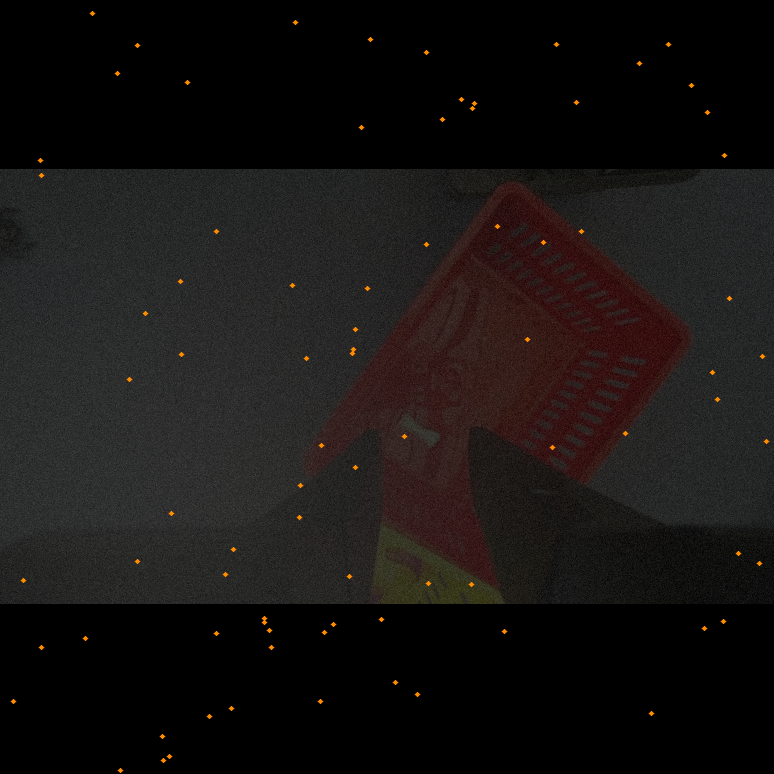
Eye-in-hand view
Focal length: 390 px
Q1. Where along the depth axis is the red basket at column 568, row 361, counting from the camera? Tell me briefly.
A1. The camera sees the red basket at column 568, row 361 at a depth of 23.0 cm.

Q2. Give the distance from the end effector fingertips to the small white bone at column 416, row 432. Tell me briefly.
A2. Measured from the fingertips, the small white bone at column 416, row 432 is 11.4 cm away.

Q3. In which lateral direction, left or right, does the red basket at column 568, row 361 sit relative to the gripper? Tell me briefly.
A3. To center on the red basket at column 568, row 361, the arm must translate right.

